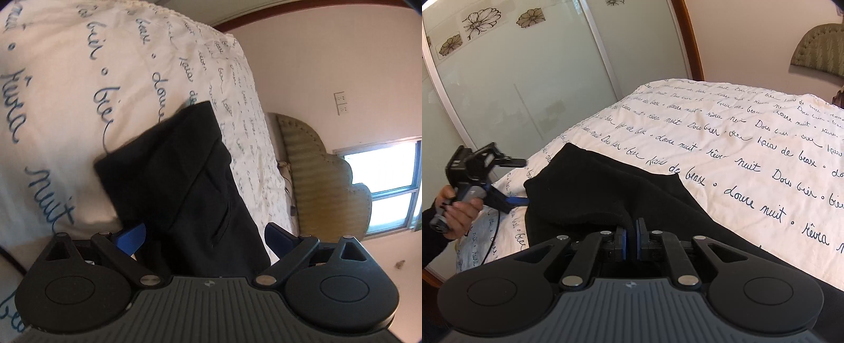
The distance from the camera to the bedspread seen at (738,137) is 31.2 cm.
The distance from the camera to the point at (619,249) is 9.1 cm.
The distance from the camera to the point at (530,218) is 30.6 cm.
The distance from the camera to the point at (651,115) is 48.5 cm.
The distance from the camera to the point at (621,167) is 32.6 cm.
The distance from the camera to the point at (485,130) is 65.4 cm.
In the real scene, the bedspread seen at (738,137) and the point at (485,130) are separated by 90.4 cm, point to point.
